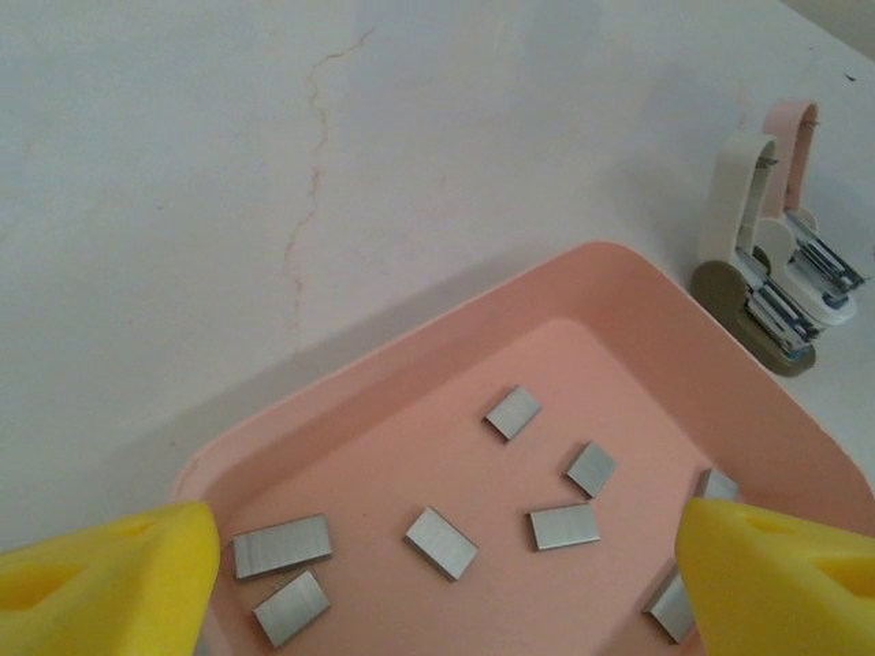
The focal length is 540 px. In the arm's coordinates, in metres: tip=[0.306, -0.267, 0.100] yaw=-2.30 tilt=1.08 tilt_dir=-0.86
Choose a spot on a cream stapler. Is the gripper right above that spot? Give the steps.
Cream stapler: pixel (738, 233)
Where the gripper would land: (383, 600)
Offset right in the picture ≈ 0.149 m
Offset up in the picture ≈ 0.148 m
Picture right, in the arm's axes = (cos(yaw), sin(yaw)) = (cos(-2.30), sin(-2.30)) = (-0.666, -0.746)
Picture up, in the arm's axes = (-sin(yaw), cos(yaw)) = (0.746, -0.666)
Move = offset right * picture right + offset up * picture up = 0.149 * (-0.666, -0.746) + 0.148 * (0.746, -0.666) = (0.011, -0.210) m
Goal = tip + move = (0.306, -0.267) + (0.011, -0.210) = (0.317, -0.477) m
Length of the move = sqrt(0.011^2 + (-0.210)^2) = 0.210 m
Lined up (within 0.02 m)? 0.210 >= 0.02, so no
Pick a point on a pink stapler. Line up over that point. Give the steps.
Pink stapler: pixel (800, 151)
Where the gripper would land: (383, 600)
Offset right in the picture ≈ 0.187 m
Offset up in the picture ≈ 0.194 m
Picture right, in the arm's axes = (cos(yaw), sin(yaw)) = (cos(-2.30), sin(-2.30)) = (-0.666, -0.746)
Picture up, in the arm's axes = (-sin(yaw), cos(yaw)) = (0.746, -0.666)
Move = offset right * picture right + offset up * picture up = 0.187 * (-0.666, -0.746) + 0.194 * (0.746, -0.666) = (0.020, -0.269) m
Goal = tip + move = (0.306, -0.267) + (0.020, -0.269) = (0.326, -0.536) m
Length of the move = sqrt(0.020^2 + (-0.269)^2) = 0.270 m
Lined up before the move (within 0.02 m)? 0.270 >= 0.02, so no
